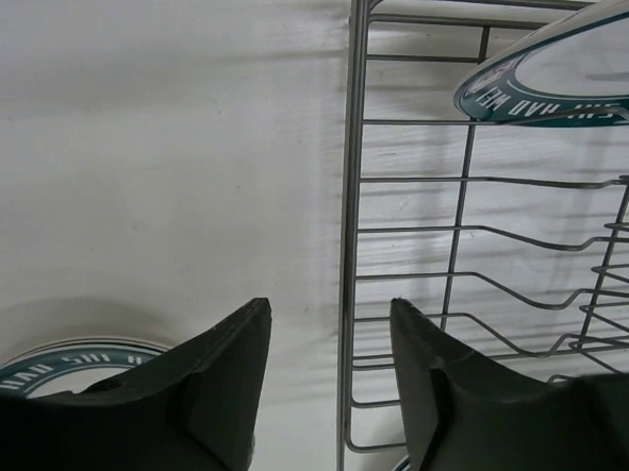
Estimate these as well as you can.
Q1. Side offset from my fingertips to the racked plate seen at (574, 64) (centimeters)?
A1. I'd say 13.1 centimeters to the right.

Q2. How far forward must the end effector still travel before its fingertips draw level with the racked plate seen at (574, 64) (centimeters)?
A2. Around 14.2 centimeters to go.

